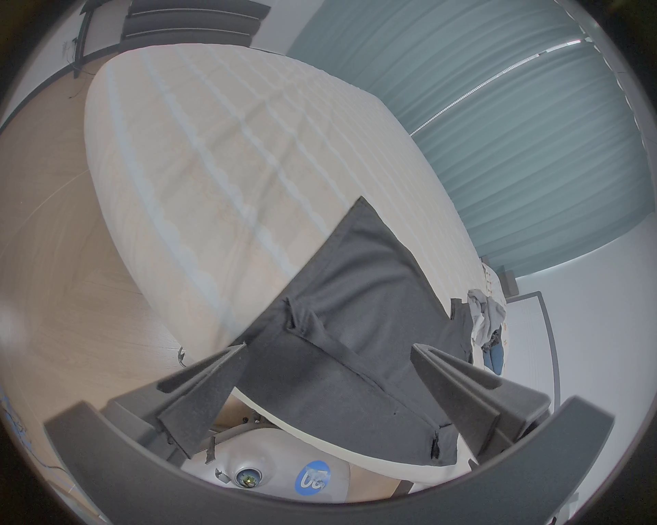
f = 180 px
If I'm looking through this camera, how far away is the point at (449, 143)? Report lengths in millimetres. Return JSON.

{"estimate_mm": 1106}

What's the length of the vector from the point at (224, 361) to the point at (440, 219)? Report lengths in millimetres. Return JSON.

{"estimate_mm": 778}

Which lies at a shorter distance from the camera: the point at (339, 138) or the point at (224, 361)? Return JSON.

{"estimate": "point at (224, 361)"}

How far does the point at (353, 310) lie from the point of view of this shot? Report lengths in millimetres. Return JSON.

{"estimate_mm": 207}

How far does the point at (440, 219) lie from the point of view of this shot? Report lengths in millimetres. Return JSON.

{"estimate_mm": 624}

